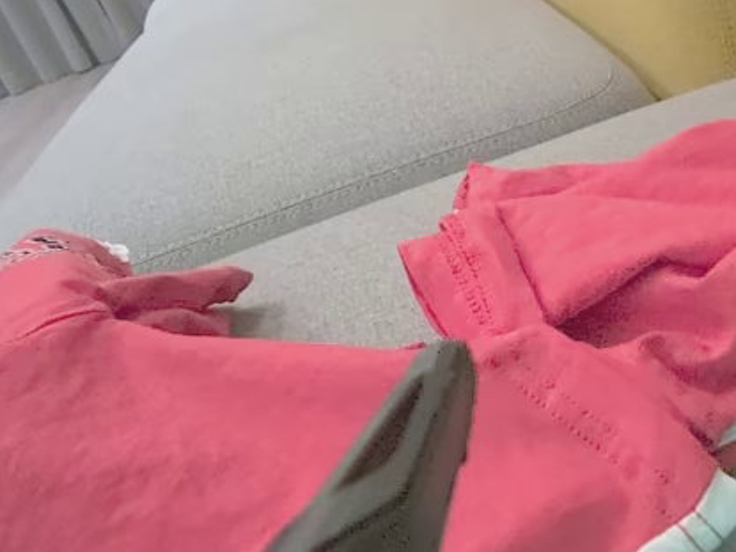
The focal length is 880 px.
estimated depth of the surface at (x=706, y=524):
6.9 inches
farther from camera (the surface at (x=220, y=18) vs the surface at (x=408, y=146)):
The surface at (x=220, y=18)
the surface at (x=222, y=451) observed depth:
9.5 inches
the surface at (x=222, y=451) to the surface at (x=706, y=524) straight line:
4.9 inches
less depth (the surface at (x=451, y=309) vs the surface at (x=414, y=528)):
The surface at (x=414, y=528)
